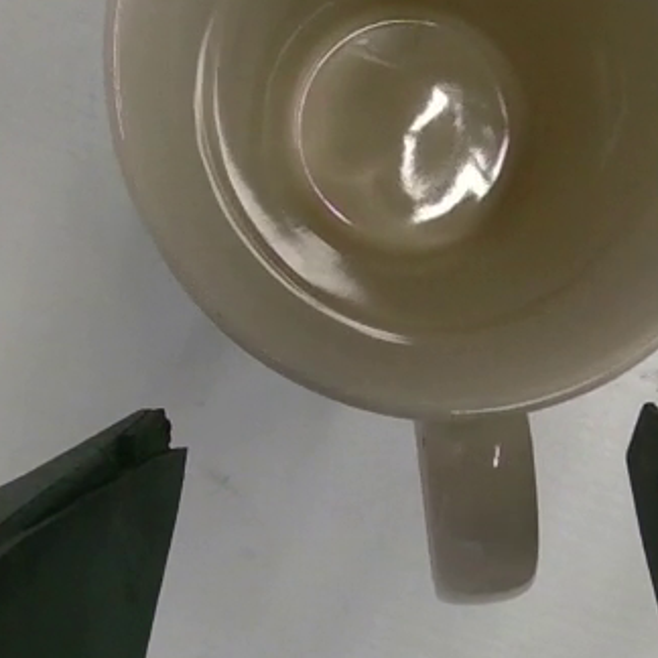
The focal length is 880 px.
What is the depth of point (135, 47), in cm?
11.4
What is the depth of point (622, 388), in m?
0.266
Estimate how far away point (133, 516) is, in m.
0.122
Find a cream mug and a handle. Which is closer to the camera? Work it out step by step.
Cream mug: at (474, 98), depth ~ 23.1 cm
Handle: at (474, 451), depth ~ 13.7 cm
Compare the depths: 13.7 < 23.1
Closer: handle
